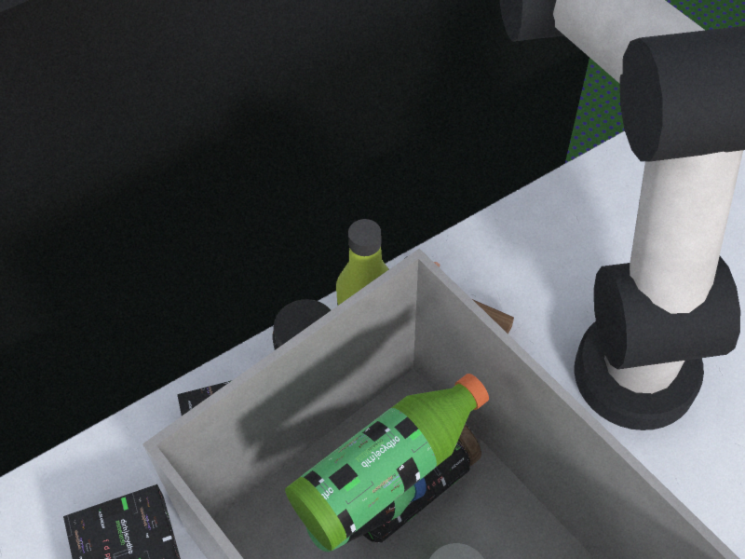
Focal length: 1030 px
Q: Range to the surface at (725, 255)?
A: 119.3 cm
Q: Range to the bottle at (383, 460)?
A: 83.8 cm
Q: dist the bottle at (383, 460) to the surface at (339, 239)?
A: 70.4 cm
Q: Pick the farther one: the surface at (706, 119) or the surface at (317, 161).
A: the surface at (317, 161)
Q: Of the surface at (467, 279) and the surface at (339, 239), is the latter farther from the camera? Reply YES or NO.
A: YES
Q: What is the depth value of the surface at (452, 330)?
A: 96.5 cm
Q: What distance separates the surface at (550, 486) from the surface at (706, 119)?
A: 38.9 cm
Q: What's the distance to the surface at (550, 486) from the camera position?
A: 98.9 cm
